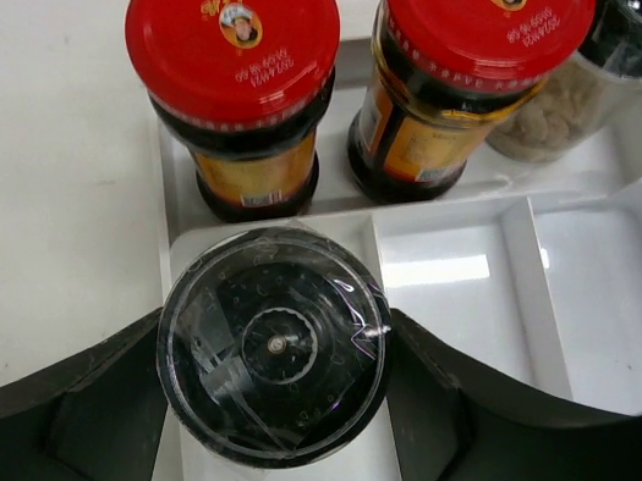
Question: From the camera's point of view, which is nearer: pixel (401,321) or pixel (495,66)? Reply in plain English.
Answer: Between pixel (401,321) and pixel (495,66), the one closer to the camera is pixel (401,321).

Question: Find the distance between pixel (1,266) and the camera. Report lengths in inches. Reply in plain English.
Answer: The z-distance from the camera to pixel (1,266) is 10.1 in.

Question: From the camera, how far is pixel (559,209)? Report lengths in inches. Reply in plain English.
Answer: Relative to the camera, pixel (559,209) sits at a depth of 11.0 in.

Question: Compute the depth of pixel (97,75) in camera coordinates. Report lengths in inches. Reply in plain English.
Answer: Looking through the camera, pixel (97,75) is about 11.5 in away.

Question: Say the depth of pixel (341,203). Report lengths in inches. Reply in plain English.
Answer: From the lens, pixel (341,203) is about 10.9 in away.

